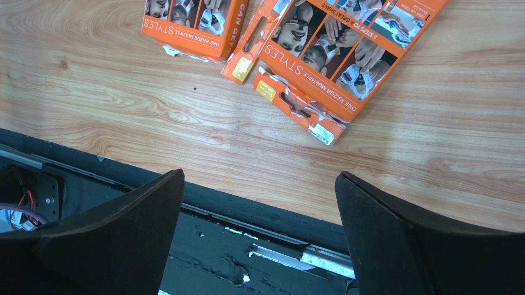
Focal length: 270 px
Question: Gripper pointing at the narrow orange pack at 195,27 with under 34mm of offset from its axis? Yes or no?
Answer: no

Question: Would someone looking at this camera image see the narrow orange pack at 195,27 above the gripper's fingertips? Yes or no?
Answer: yes

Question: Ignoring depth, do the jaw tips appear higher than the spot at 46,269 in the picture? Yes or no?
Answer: yes

